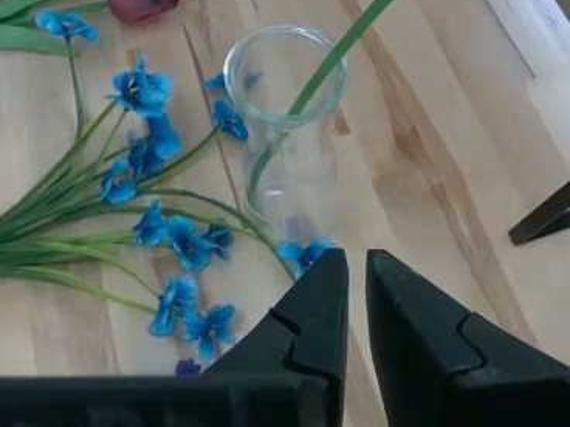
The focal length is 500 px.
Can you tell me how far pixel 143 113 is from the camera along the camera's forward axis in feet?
0.944

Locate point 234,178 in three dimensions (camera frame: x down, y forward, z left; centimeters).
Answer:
(-2.3, 32.5, 3.2)

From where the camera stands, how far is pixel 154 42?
14.27 inches

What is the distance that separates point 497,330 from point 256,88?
15.8 centimetres

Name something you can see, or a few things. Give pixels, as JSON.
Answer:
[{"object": "glass vase", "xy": [279, 133]}]

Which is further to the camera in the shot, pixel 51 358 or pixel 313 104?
pixel 51 358

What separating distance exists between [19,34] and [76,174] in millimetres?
120

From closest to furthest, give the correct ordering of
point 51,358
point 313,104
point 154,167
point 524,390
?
point 524,390 < point 313,104 < point 51,358 < point 154,167

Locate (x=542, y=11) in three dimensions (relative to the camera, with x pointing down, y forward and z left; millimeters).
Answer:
(-157, 369, -200)

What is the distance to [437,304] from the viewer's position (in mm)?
76

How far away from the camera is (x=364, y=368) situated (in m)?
0.286

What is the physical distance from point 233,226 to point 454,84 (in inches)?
7.31

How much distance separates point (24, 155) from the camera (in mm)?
333

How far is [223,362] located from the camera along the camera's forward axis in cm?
6.4

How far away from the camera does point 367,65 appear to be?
35.4 centimetres

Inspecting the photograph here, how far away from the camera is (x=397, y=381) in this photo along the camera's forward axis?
0.079 meters

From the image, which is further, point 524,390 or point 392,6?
point 392,6

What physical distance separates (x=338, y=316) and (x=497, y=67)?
33.7 centimetres
